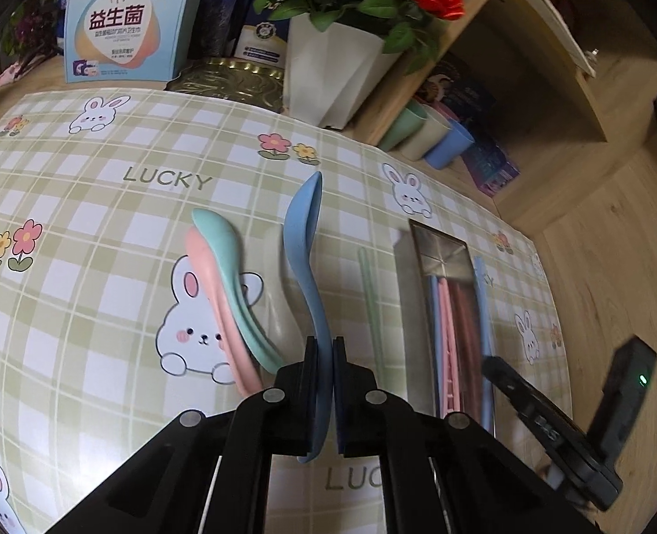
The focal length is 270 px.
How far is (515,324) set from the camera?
1.165ft

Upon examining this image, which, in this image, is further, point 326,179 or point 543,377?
point 543,377

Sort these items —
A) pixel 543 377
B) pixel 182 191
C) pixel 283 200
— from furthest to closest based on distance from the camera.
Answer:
pixel 543 377 > pixel 283 200 > pixel 182 191

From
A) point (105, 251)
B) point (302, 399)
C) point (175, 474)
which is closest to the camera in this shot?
point (175, 474)

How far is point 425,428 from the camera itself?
6.9 cm

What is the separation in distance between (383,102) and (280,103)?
175 millimetres

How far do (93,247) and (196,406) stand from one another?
0.499 ft

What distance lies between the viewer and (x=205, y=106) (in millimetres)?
290

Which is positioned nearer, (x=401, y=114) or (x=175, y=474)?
(x=175, y=474)

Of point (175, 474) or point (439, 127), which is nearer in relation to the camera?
point (175, 474)

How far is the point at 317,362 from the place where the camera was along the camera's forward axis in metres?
0.102

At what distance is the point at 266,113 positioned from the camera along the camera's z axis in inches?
12.95

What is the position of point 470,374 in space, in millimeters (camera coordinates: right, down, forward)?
(158, 118, 254)

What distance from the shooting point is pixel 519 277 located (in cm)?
43.3

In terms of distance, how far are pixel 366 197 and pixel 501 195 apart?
48.1cm

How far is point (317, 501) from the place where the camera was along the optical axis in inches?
5.67

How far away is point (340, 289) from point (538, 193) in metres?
0.559

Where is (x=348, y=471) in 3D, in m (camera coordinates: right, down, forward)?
(0.016, 0.157, 0.165)

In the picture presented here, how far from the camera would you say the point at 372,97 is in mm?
378

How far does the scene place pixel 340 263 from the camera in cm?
25.6

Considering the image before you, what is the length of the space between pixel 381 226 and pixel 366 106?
0.238 metres

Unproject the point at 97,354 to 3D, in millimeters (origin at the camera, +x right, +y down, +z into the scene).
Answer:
(-161, 60, 130)

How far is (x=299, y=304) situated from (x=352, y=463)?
138 mm
